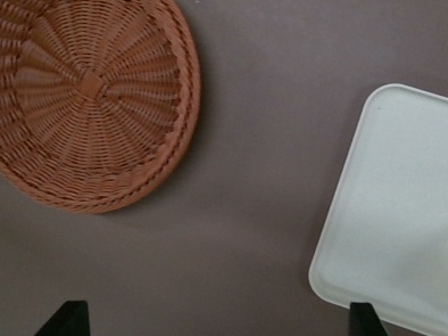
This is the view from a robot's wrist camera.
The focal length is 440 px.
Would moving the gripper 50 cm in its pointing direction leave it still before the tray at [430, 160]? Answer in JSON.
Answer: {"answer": false}
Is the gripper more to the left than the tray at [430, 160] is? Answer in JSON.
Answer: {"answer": true}
